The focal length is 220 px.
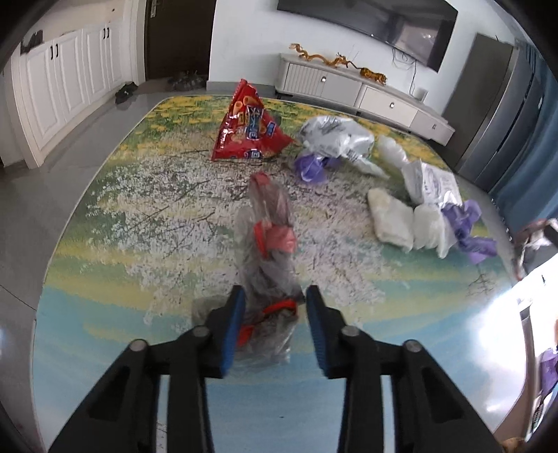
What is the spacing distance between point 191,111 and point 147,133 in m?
0.086

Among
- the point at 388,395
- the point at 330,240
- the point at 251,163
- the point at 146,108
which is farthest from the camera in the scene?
the point at 146,108

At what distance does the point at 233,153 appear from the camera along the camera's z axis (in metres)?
0.210

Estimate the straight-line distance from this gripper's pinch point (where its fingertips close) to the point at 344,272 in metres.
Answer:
0.059

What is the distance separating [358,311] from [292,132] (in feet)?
0.797

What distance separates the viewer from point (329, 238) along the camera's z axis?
174mm

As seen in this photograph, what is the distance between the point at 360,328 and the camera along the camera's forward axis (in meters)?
0.132

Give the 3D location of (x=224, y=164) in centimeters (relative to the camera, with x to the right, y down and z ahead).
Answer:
(-5.3, -7.2, 20.8)

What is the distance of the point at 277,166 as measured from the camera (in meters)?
0.219

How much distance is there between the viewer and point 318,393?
0.103 meters

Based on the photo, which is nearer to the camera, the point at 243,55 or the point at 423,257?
the point at 423,257

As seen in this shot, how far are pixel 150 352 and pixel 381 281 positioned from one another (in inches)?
6.44

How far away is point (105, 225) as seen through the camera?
0.465 ft

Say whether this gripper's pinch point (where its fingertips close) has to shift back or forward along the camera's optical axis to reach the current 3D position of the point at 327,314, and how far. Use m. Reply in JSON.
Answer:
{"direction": "back", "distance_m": 0.042}

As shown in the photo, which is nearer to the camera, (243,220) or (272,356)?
(272,356)

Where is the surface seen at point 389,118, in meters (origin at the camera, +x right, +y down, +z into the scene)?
(0.995, -1.024, 1.489)

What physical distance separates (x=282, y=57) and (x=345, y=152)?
1.586 metres

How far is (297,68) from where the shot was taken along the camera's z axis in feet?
3.904

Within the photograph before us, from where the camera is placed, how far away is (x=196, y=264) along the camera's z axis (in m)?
0.140

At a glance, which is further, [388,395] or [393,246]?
[393,246]

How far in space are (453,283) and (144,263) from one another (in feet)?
0.941

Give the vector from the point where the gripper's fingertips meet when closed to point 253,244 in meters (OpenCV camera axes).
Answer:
(-0.015, -0.028, 0.009)

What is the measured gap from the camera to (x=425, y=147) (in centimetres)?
38.4

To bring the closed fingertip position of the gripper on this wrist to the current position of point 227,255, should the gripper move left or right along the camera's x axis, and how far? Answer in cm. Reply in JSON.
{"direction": "left", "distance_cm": 3.4}

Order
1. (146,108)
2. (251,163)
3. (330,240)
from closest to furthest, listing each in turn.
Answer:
(330,240)
(251,163)
(146,108)

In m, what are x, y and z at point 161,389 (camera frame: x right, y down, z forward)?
(-0.066, 0.089, 0.087)

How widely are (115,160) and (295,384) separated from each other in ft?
0.926
